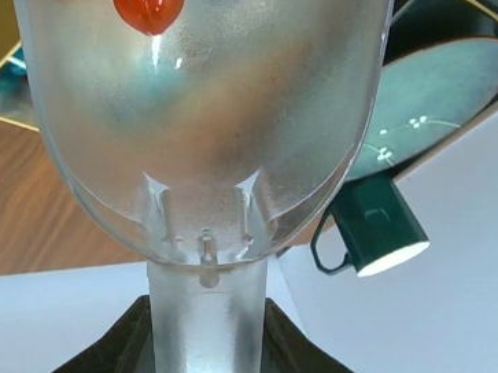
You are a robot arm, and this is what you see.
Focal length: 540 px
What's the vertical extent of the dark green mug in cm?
About 10.1 centimetres
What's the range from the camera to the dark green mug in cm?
About 56.3 centimetres
